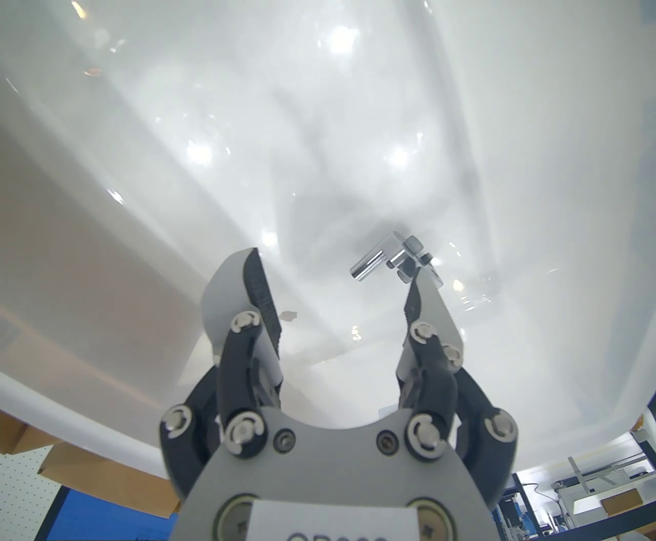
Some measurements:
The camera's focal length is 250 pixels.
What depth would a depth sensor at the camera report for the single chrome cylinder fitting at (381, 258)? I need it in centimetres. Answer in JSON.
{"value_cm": 14.7}
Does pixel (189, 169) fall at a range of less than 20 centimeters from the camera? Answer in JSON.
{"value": true}
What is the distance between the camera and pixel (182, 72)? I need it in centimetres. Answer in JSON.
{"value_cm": 9.9}
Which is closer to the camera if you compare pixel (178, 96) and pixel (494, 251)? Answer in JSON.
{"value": "pixel (178, 96)"}
